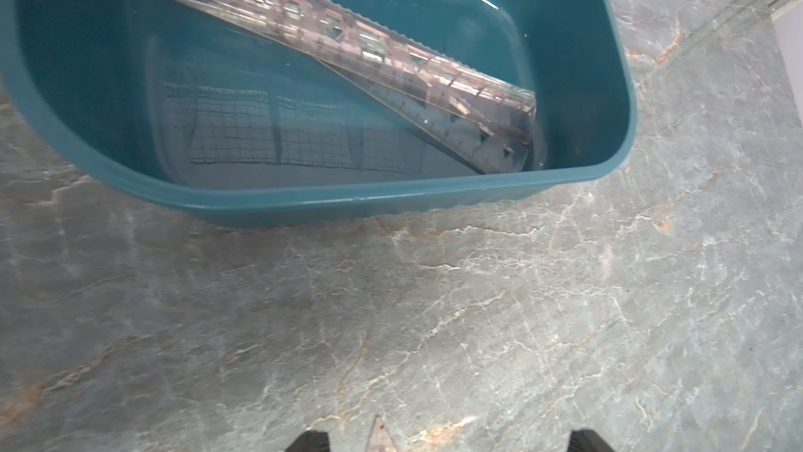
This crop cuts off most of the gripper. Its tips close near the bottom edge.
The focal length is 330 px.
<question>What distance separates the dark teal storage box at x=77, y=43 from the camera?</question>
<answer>Approx. 12.0 cm.</answer>
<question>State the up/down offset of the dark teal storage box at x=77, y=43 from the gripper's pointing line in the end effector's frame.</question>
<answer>Up by 9.9 cm.</answer>
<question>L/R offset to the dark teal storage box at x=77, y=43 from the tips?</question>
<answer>Left by 13.1 cm.</answer>
